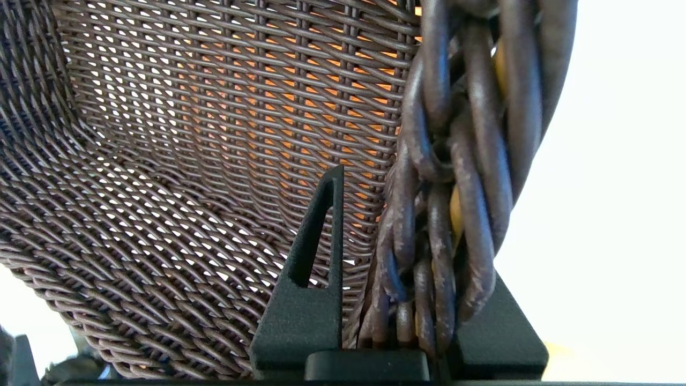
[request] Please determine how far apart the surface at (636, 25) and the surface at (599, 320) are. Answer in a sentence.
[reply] As the crow flies, the surface at (636, 25) to the surface at (599, 320) is 0.260 metres.
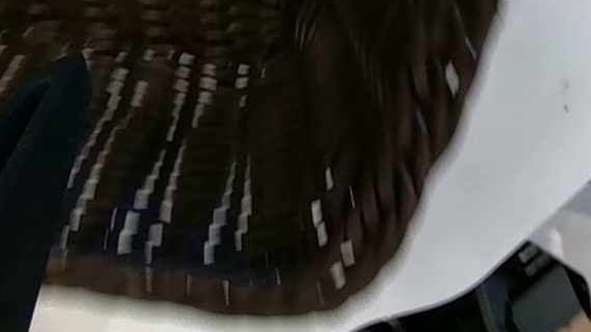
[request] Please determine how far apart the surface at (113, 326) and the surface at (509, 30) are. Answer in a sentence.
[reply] As the crow flies, the surface at (113, 326) to the surface at (509, 30) is 0.227 metres.
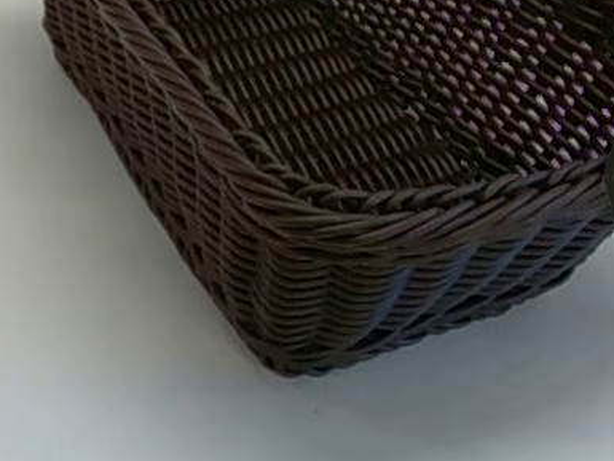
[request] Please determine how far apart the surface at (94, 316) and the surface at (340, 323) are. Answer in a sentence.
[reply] As the crow flies, the surface at (94, 316) to the surface at (340, 323) is 0.088 metres.
